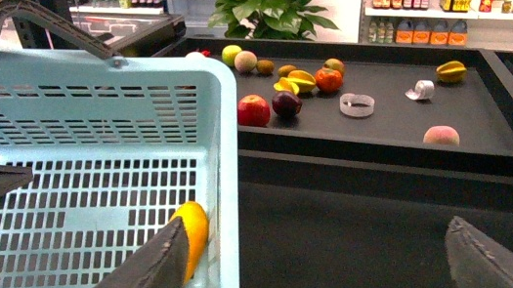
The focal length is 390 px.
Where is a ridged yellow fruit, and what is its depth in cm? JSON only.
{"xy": [450, 72], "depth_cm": 127.4}
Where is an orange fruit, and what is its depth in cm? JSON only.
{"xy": [192, 214], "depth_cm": 52.2}
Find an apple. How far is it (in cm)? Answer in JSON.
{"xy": [253, 108], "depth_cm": 105.6}
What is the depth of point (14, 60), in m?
0.402
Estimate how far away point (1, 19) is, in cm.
31.2
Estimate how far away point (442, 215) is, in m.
0.746
